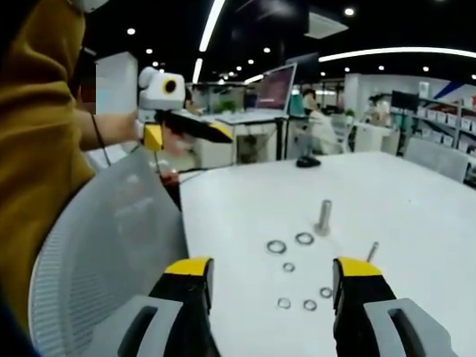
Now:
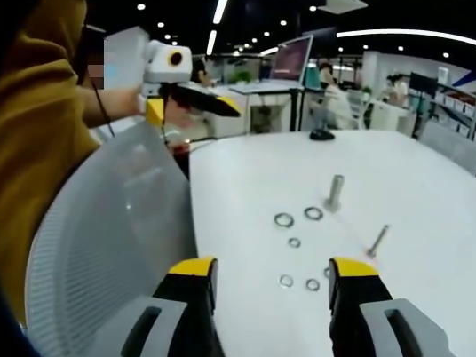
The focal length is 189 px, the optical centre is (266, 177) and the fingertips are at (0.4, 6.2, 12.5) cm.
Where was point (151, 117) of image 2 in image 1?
[149, 143]
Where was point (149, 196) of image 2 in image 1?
[142, 226]
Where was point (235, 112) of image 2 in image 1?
[228, 139]
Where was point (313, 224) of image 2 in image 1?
[305, 248]
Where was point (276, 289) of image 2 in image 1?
[274, 311]
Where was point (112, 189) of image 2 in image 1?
[108, 216]
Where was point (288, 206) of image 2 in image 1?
[279, 233]
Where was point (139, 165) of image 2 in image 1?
[133, 194]
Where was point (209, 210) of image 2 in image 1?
[202, 239]
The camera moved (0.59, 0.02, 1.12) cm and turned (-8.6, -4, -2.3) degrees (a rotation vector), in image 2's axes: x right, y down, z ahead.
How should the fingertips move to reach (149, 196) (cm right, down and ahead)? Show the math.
In image 1: (142, 226)
Lens distortion: too large to triangulate
Depth by eye ≈ 25.5 cm
Right of the camera ≈ -18.3 cm
Down from the camera ≈ 3.1 cm
From the fingertips = (right, down, depth) - fingertips = (-18.3, 3.1, 25.5) - (0.4, 6.2, 12.5) = (-18.7, -3.1, 13.0) cm
Would closing now pinch that exact spot? no
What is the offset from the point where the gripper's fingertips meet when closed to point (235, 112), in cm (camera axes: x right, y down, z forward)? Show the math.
In image 1: (228, 139)
Lens distortion: small
Without the rotation = (228, 139) rotated by (8.6, 4, 2.3) degrees = (242, 108)
Disparity in x = 242 - 235 = 7 px, too small to triangulate
Depth by eye ≈ 26.3 cm
Right of the camera ≈ -4.5 cm
Down from the camera ≈ -9.5 cm
From the fingertips = (right, down, depth) - fingertips = (-4.5, -9.5, 26.3) - (0.4, 6.2, 12.5) = (-4.9, -15.7, 13.8) cm
Would closing now pinch that exact spot? no
